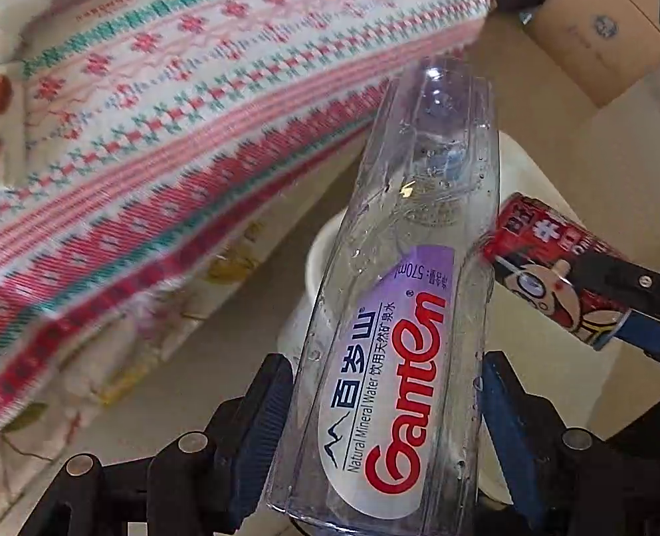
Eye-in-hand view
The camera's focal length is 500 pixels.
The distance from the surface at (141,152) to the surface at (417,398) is 0.16 m.
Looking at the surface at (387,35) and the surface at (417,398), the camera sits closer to the surface at (417,398).
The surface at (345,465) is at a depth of 0.09 m.
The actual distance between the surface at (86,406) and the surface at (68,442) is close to 0.03 m.
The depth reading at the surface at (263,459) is 0.08 m.
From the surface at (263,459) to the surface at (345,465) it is 0.02 m.
